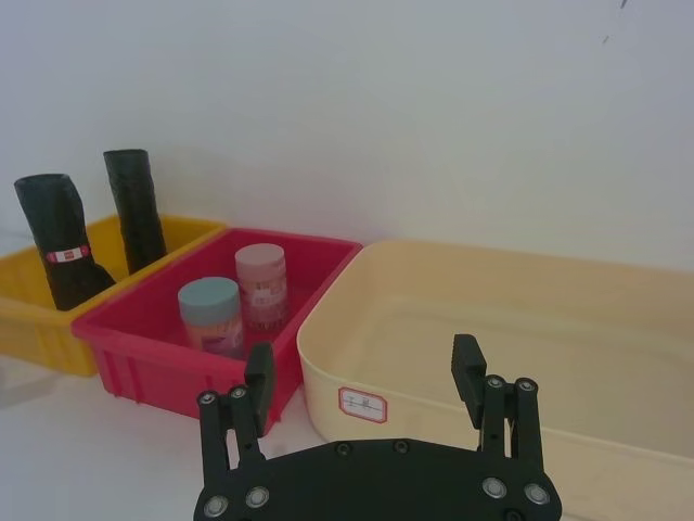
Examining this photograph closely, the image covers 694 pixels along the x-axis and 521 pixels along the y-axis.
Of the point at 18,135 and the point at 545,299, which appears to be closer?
the point at 545,299

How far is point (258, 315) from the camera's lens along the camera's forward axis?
43.1cm

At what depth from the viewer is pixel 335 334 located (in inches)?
15.33

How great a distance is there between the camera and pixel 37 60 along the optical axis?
21.56 inches

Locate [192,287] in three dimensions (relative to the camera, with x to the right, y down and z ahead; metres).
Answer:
(-0.132, 0.022, 0.359)

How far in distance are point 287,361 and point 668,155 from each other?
0.38 metres

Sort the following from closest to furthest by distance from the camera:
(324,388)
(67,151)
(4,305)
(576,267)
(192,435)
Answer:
1. (324,388)
2. (192,435)
3. (4,305)
4. (576,267)
5. (67,151)

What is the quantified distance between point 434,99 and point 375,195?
0.12 metres

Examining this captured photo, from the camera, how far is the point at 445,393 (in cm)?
37.2

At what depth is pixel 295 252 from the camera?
19.92 inches

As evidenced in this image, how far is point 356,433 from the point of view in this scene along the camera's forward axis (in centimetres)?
28.4

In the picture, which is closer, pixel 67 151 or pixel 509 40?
pixel 509 40

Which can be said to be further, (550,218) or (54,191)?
(550,218)

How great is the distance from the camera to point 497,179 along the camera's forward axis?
431mm

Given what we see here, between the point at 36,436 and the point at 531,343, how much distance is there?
0.44 metres

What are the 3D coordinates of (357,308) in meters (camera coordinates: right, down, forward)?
(0.009, 0.049, 0.439)

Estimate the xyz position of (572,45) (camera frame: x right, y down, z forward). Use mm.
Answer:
(193, -186, 364)

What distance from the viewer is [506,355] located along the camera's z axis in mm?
410

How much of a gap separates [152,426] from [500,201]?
381 millimetres

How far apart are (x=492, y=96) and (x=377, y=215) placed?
0.556 feet

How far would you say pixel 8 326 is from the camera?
1.238ft

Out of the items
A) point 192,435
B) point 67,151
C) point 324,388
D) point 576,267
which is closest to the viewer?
point 324,388

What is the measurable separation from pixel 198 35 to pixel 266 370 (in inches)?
17.42
